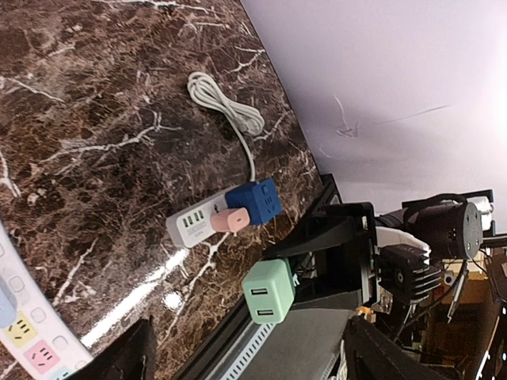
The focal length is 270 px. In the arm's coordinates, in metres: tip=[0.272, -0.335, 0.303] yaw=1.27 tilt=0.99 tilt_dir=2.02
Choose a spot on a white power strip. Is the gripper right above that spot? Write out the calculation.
White power strip: pixel (188, 227)
Going straight down, the gripper lands at: (78, 267)
Offset right in the image ≈ 0.152 m
Offset up in the image ≈ 0.058 m
Image right, in the arm's axes = (cos(yaw), sin(yaw)) = (cos(1.27), sin(1.27)) = (0.296, 0.955)
Image up, in the arm's axes = (-sin(yaw), cos(yaw)) = (-0.955, 0.296)
Move = offset right · image right + offset up · image up = 0.152 · (0.296, 0.955) + 0.058 · (-0.955, 0.296) = (-0.010, 0.162) m
New position = tip + move = (0.272, -0.335) + (-0.010, 0.162) = (0.262, -0.173) m
Length of the move = √((-0.010)² + 0.162²) = 0.162 m
Lined up (within 0.02 m)? 0.162 ≥ 0.02, so no
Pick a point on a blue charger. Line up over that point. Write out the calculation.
Blue charger: pixel (257, 195)
Going straight down, the gripper lands at: (78, 267)
Offset right in the image ≈ 0.230 m
Offset up in the image ≈ 0.105 m
Image right, in the arm's axes = (cos(yaw), sin(yaw)) = (cos(1.27), sin(1.27)) = (0.296, 0.955)
Image up, in the arm's axes = (-sin(yaw), cos(yaw)) = (-0.955, 0.296)
Move = offset right · image right + offset up · image up = 0.230 · (0.296, 0.955) + 0.105 · (-0.955, 0.296) = (-0.032, 0.251) m
New position = tip + move = (0.272, -0.335) + (-0.032, 0.251) = (0.240, -0.084) m
Length of the move = √((-0.032)² + 0.251²) = 0.253 m
Lined up to begin with (within 0.02 m)? 0.253 ≥ 0.02, so no
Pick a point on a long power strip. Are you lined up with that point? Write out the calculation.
Long power strip: pixel (40, 340)
Going straight down, the gripper lands at: (78, 267)
Offset right in the image ≈ -0.062 m
Offset up in the image ≈ -0.084 m
Image right, in the arm's axes = (cos(yaw), sin(yaw)) = (cos(1.27), sin(1.27)) = (0.296, 0.955)
Image up, in the arm's axes = (-sin(yaw), cos(yaw)) = (-0.955, 0.296)
Move = offset right · image right + offset up · image up = -0.062 · (0.296, 0.955) + (-0.084) · (-0.955, 0.296) = (0.062, -0.084) m
New position = tip + move = (0.272, -0.335) + (0.062, -0.084) = (0.334, -0.419) m
Length of the move = √(0.062² + (-0.084)²) = 0.104 m
Lined up (within 0.02 m)? 0.104 ≥ 0.02, so no
